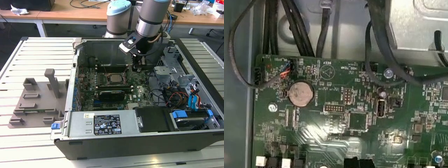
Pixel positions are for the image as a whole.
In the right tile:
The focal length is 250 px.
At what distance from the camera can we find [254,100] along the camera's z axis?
213 mm

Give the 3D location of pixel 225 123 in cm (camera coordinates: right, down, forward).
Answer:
(-7.5, 2.7, 17.1)

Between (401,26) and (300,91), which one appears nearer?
(401,26)

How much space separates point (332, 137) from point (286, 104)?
0.049m

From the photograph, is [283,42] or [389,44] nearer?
[389,44]

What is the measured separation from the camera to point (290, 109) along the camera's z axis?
0.696 feet

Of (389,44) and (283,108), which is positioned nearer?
(389,44)

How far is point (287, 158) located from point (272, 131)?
1.06 inches

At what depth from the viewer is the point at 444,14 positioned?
117 mm

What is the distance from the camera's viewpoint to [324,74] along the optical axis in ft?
0.679

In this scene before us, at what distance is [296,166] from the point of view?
0.200 m

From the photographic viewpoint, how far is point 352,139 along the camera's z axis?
0.213 meters

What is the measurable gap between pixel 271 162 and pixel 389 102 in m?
0.108

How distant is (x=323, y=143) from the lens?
0.215 m

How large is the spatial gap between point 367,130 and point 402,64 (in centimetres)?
6.3

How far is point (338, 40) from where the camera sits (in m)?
0.218

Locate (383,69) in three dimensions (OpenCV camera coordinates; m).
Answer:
(0.040, -0.013, 0.204)
